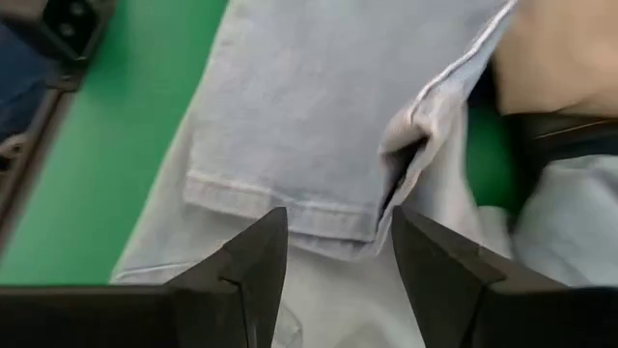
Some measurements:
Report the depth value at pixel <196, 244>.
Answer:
20.5 cm
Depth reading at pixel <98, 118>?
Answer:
23.3 cm
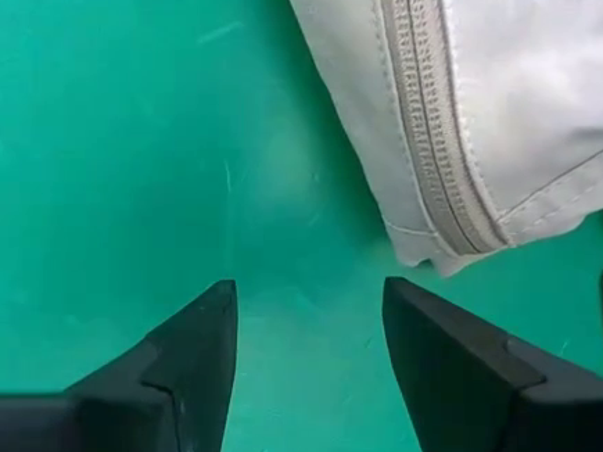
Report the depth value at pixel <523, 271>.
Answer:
16.8 cm
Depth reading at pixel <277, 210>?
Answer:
14.5 cm
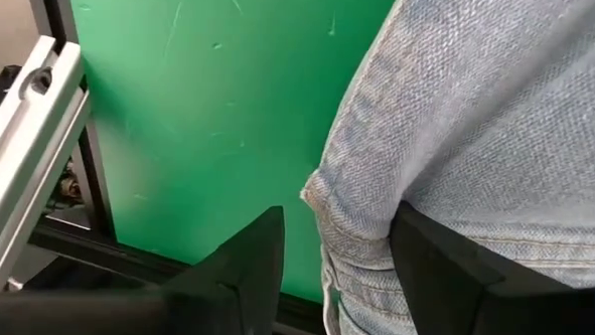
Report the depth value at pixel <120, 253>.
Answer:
16.8 cm
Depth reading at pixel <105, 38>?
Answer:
11.2 cm
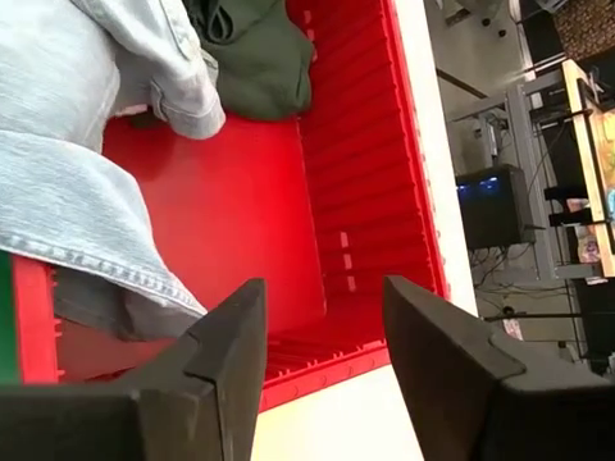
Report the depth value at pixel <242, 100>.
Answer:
55.9 cm
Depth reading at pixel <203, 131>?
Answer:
40.1 cm
